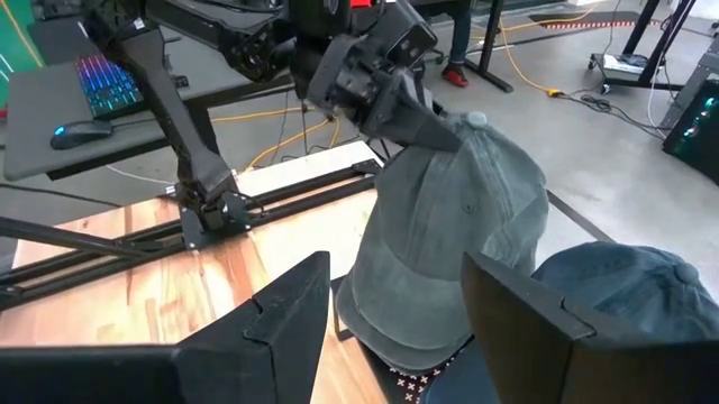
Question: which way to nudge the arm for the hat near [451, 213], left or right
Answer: right

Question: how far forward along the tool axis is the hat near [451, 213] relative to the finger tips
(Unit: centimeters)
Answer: 20.8 cm

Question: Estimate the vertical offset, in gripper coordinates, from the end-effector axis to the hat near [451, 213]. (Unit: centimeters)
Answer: down: 6.8 cm

